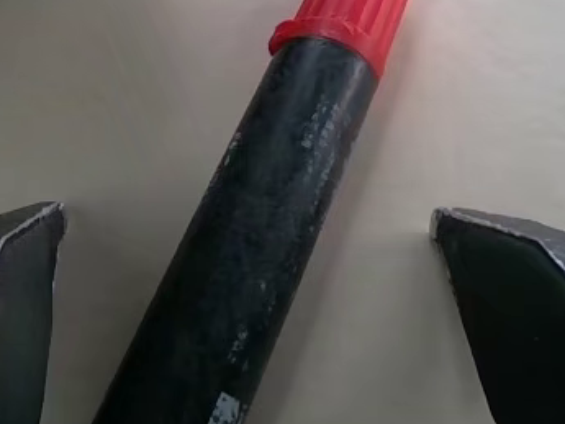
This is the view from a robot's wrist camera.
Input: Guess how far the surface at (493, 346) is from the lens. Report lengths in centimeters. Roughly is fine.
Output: 9cm
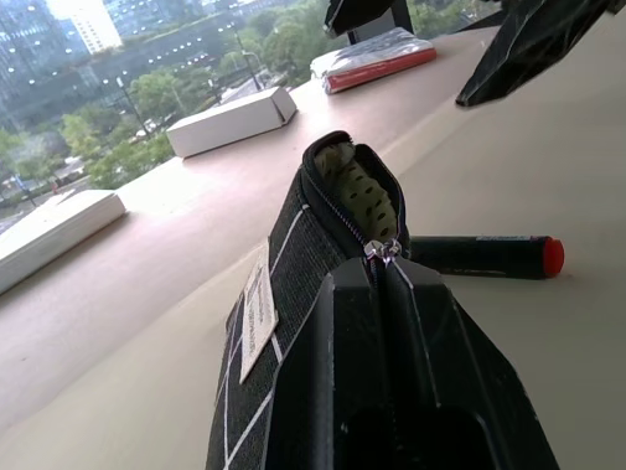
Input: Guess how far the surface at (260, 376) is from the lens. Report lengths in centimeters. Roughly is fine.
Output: 14cm
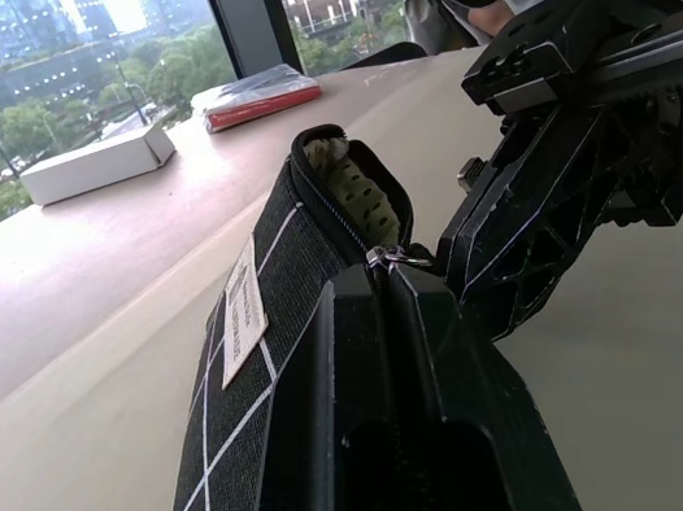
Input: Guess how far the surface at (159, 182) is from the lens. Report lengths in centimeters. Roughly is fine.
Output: 54cm
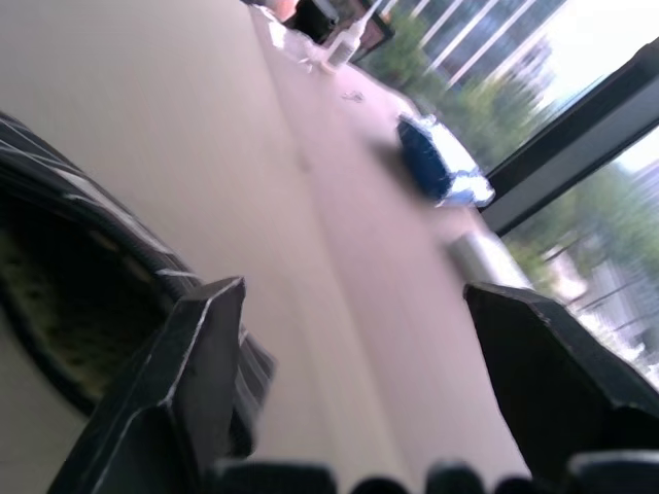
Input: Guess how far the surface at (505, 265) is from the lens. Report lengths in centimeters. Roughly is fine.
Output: 54cm
